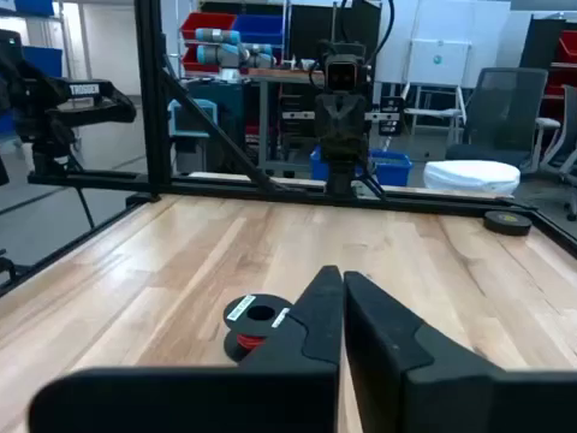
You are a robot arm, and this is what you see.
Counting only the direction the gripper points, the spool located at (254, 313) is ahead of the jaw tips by twenty-one centimetres.
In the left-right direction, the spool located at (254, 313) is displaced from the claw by six centimetres to the left.
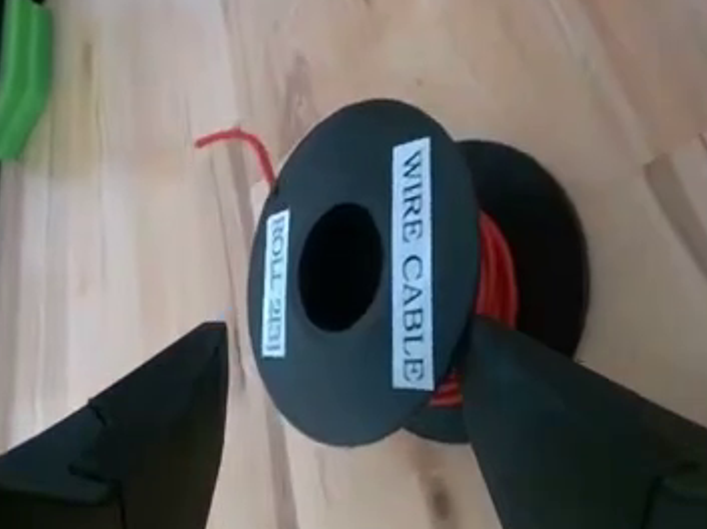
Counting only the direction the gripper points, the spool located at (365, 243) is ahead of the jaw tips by three centimetres.
